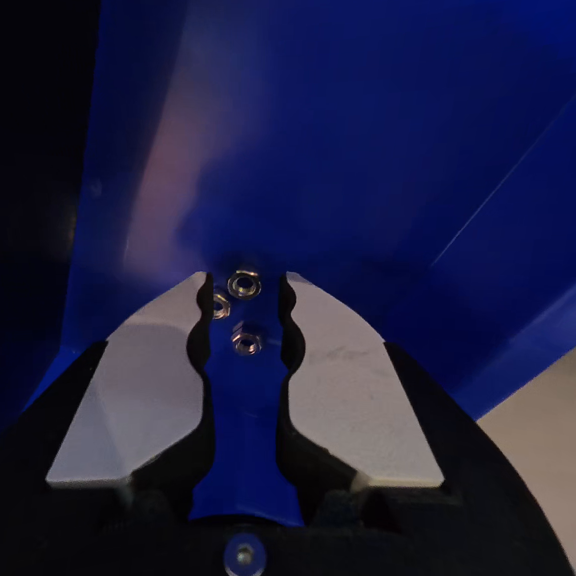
Query: Pixel (357, 372) closer than 6 cm to the lens? Answer yes or no.
Result: no
Query: Distance of pixel (102, 363) from the lens (centimetres)?
Result: 8.0 cm
Query: Looking at this photo, is pixel (196, 236) or pixel (43, 165) farther from where the picture was taken?
Result: pixel (196, 236)
Query: Which of the two, pixel (123, 177) or pixel (199, 361), is further from the camera?
Result: pixel (123, 177)
Query: Pixel (43, 165) and pixel (357, 372): distance (centimetres)?
Result: 10.2 cm
Query: Give me the direct distance from pixel (196, 236) to pixel (410, 50). Measure in centimetres.
Result: 8.8 cm
